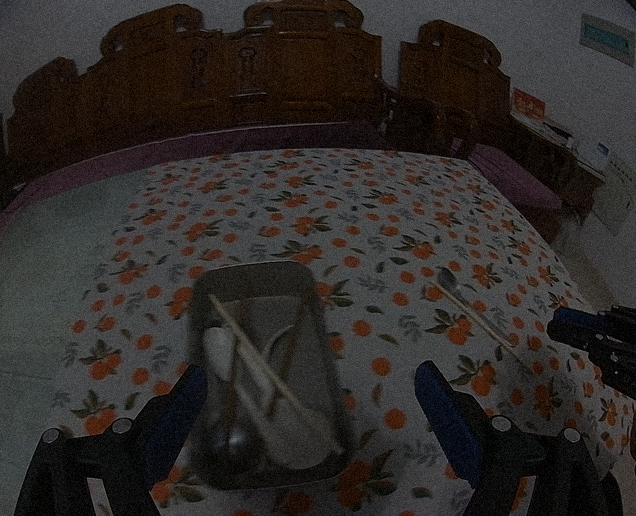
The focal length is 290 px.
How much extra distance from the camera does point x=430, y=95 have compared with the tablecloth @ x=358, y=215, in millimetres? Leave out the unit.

725

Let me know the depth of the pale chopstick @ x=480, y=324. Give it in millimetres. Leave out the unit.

311

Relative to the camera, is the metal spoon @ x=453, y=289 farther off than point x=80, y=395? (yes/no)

yes

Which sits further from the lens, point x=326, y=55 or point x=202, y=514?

point x=326, y=55

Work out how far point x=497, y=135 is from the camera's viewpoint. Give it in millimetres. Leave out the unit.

1283

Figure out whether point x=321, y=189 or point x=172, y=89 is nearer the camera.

point x=321, y=189

